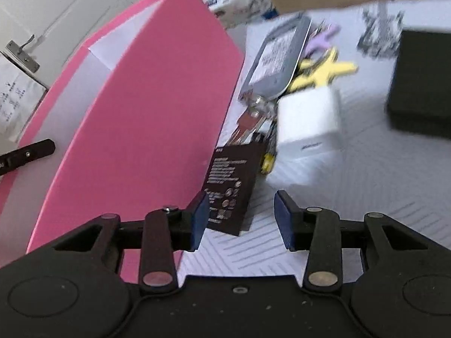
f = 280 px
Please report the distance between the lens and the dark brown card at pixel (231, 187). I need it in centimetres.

19.0 centimetres

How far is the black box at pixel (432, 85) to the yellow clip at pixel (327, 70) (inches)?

3.4 inches

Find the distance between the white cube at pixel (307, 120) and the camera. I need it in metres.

0.176 metres

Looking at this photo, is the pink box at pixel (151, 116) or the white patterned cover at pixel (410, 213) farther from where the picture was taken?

the pink box

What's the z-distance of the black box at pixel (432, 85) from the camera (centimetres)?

13.8 centimetres

